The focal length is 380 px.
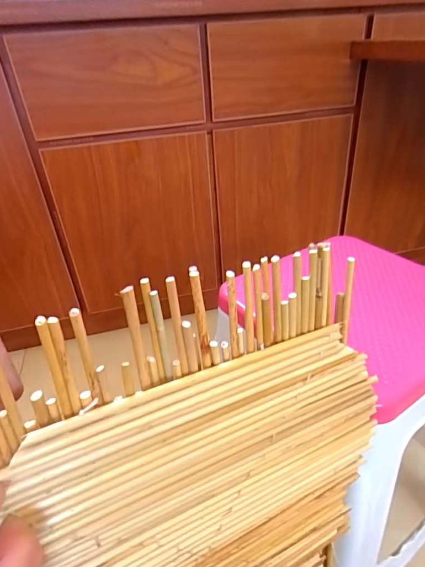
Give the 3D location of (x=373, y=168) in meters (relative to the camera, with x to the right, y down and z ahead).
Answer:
(0.458, -0.324, 1.060)

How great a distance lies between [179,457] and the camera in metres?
0.210

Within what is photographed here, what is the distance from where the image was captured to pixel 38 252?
95.1cm

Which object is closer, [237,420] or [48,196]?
[237,420]

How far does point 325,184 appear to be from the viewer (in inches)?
41.60

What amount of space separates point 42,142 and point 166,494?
2.638ft

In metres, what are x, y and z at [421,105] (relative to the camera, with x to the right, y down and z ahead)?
(0.581, -0.490, 1.032)

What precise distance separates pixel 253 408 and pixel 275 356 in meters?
0.035

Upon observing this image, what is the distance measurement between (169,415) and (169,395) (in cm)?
1.2

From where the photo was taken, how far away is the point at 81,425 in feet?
0.577

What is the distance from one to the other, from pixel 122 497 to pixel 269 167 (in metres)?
0.930

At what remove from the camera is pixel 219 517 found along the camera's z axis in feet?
0.791

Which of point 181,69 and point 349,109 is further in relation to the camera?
point 349,109

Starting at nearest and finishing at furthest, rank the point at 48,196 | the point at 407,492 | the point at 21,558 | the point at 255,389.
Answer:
the point at 21,558, the point at 255,389, the point at 407,492, the point at 48,196

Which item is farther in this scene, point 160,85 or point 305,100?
point 305,100

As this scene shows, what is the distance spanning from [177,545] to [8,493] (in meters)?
0.112

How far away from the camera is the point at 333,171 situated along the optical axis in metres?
1.041

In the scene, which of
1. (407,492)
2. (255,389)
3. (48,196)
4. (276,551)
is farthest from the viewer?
(48,196)

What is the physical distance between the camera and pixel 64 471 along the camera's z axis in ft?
0.590

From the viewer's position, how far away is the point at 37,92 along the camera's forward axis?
0.761m

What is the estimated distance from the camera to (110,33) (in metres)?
0.725

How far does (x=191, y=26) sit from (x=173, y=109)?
16.0 centimetres

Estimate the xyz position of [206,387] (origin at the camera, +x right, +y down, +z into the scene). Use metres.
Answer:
(-0.003, 0.055, 0.203)
